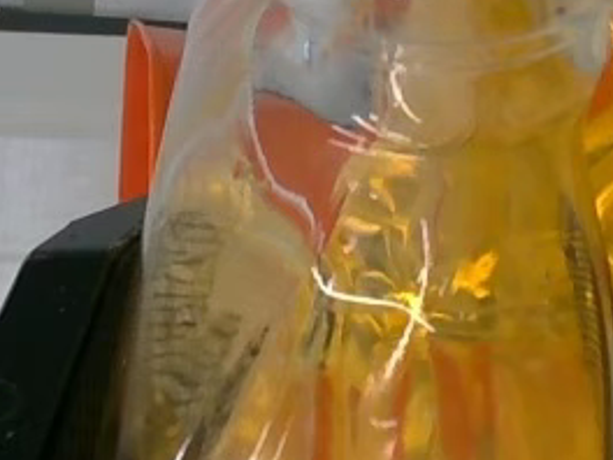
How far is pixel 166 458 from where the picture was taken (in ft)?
0.213

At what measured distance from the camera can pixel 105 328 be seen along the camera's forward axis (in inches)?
2.81

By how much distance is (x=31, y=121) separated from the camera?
628 millimetres

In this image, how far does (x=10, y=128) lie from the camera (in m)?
0.625
